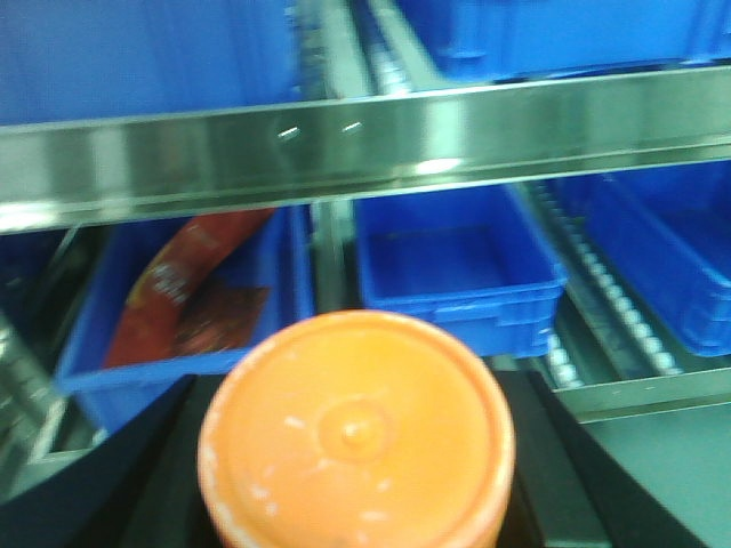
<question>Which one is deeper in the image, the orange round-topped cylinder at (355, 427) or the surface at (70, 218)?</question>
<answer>the surface at (70, 218)</answer>
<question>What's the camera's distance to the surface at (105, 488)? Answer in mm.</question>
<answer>76 mm</answer>
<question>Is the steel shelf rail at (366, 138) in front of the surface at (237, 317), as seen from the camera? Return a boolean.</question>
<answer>true</answer>
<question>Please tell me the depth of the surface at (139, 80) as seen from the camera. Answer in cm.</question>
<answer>50.8 cm</answer>
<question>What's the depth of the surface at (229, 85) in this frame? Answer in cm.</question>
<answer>51.5 cm</answer>
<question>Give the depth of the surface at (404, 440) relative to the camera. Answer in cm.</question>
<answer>8.7 cm</answer>
